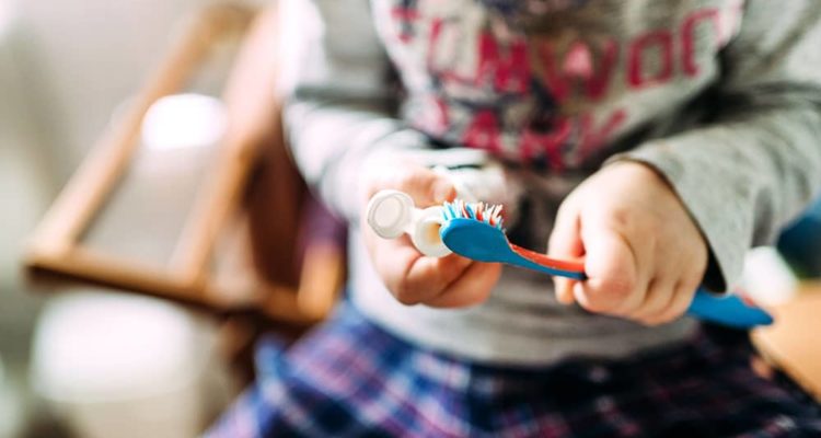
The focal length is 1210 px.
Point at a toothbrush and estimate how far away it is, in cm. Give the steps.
Pixel: (495, 246)
Edge pixels: (442, 223), (771, 322)
Size in pixels = sqrt((771 - 442)^2 + (322 - 223)^2) = 344 px
Real size ≈ 14.0 cm
Distance from the camera = focal length * real size / size in pixels = 1210 * 14.0 / 344 = 49.2 cm
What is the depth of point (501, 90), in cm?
62.1
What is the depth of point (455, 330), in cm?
66.2
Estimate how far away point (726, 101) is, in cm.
62.6
